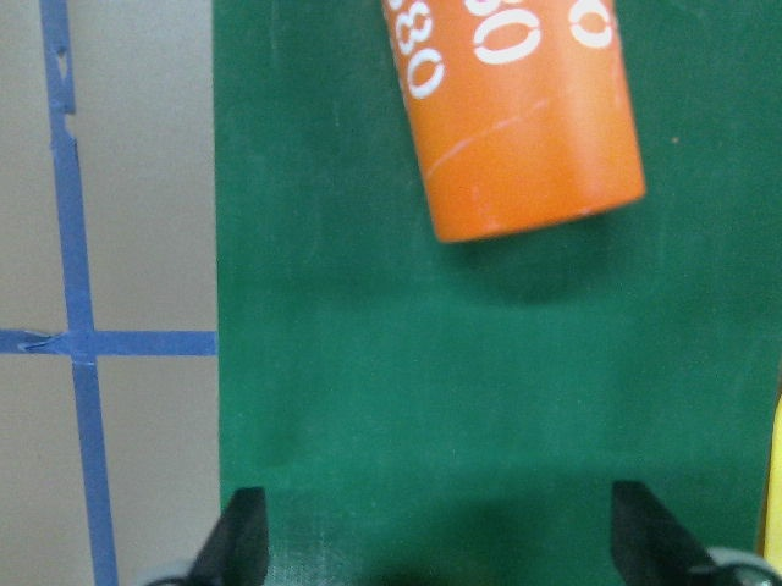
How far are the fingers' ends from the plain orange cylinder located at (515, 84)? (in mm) 110 mm.
